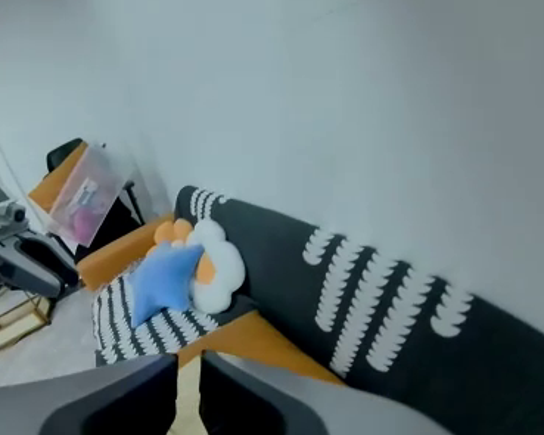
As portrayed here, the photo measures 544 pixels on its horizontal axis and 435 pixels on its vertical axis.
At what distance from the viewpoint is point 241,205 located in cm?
60.0

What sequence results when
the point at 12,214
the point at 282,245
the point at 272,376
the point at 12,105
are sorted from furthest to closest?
the point at 12,105
the point at 282,245
the point at 12,214
the point at 272,376

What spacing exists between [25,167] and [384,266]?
6.720 ft

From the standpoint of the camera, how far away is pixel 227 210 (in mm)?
645

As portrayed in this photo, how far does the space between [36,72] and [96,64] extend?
0.473 metres

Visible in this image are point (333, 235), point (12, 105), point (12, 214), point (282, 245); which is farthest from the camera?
point (12, 105)

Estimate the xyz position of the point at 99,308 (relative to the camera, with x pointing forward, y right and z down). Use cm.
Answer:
(61.4, -63.0, 34.6)

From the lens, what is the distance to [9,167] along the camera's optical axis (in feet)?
2.837

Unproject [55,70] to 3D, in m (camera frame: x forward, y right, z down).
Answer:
(0.962, -1.436, -1.180)

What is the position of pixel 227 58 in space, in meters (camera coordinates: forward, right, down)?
(0.467, -0.078, -0.375)

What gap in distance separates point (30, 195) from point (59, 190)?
0.212 metres

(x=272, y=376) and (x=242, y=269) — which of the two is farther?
(x=242, y=269)

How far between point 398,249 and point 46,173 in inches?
77.77

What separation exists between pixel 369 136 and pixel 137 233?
96.3 cm

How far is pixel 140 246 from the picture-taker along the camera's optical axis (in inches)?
35.50

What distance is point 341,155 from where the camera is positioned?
1.325ft

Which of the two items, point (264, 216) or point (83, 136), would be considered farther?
point (83, 136)

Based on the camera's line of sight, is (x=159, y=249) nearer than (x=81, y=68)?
Yes

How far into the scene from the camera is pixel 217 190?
85.0cm

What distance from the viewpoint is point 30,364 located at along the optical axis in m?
0.651

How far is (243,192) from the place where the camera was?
0.705 meters

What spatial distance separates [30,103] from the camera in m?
0.893

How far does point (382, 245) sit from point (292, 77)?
321 millimetres
